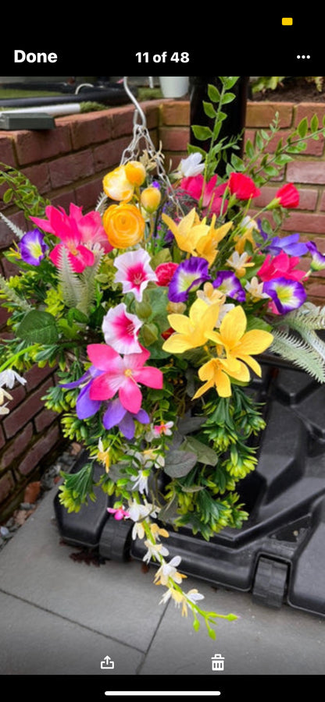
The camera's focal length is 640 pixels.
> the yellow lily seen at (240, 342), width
4.1in
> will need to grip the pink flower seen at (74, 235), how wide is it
4.6in
